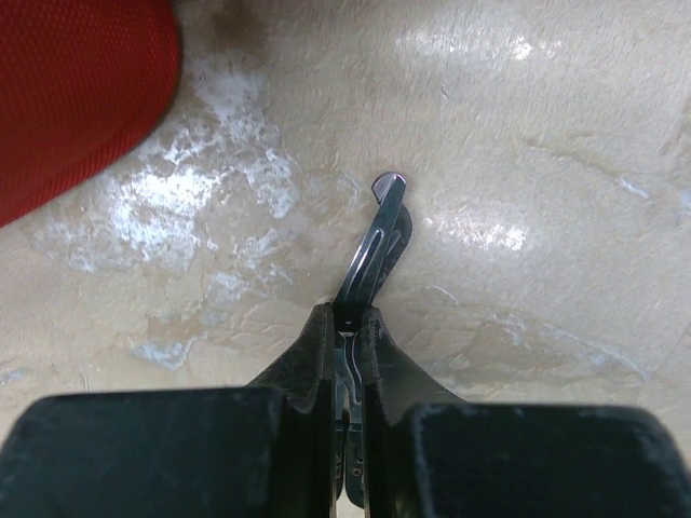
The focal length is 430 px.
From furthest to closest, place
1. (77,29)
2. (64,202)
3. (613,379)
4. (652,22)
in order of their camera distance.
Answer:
(613,379), (64,202), (652,22), (77,29)

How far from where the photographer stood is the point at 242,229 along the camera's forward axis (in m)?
0.14

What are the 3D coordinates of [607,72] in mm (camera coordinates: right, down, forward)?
(73, -56, 121)

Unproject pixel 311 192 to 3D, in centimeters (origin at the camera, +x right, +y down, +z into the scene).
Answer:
(-1.4, -2.4, 13.7)

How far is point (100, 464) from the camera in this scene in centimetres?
3.0

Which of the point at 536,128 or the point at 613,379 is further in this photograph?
the point at 613,379

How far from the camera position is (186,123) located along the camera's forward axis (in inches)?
5.13

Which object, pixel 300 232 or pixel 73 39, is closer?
pixel 73 39

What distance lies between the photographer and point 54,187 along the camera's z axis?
12.2 centimetres

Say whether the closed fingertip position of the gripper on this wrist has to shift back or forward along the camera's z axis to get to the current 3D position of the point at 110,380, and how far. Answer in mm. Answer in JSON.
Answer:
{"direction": "forward", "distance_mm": 20}

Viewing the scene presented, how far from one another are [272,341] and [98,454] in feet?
0.43

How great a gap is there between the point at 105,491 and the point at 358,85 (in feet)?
0.39

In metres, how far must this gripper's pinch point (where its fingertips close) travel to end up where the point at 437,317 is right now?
0.03

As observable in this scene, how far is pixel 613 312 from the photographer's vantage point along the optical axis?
15.1 centimetres

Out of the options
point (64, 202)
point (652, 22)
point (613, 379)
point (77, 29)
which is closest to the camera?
point (77, 29)

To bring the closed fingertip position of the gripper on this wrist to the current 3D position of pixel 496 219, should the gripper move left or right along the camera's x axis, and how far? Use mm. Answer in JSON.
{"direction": "right", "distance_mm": 48}

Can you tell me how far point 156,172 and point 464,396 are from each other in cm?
13.9

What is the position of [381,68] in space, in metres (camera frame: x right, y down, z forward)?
(0.008, -0.057, 0.123)

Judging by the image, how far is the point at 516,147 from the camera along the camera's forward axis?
130mm

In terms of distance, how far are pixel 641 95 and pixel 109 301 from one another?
189 mm

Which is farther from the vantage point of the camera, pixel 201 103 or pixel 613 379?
pixel 613 379

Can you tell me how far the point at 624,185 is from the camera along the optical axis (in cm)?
13.3

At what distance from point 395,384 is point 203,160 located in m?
0.10

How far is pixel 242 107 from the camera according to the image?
128 mm

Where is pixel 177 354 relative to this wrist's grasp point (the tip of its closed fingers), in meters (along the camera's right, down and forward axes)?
(-0.067, 0.016, 0.014)

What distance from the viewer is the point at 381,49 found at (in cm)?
12.1
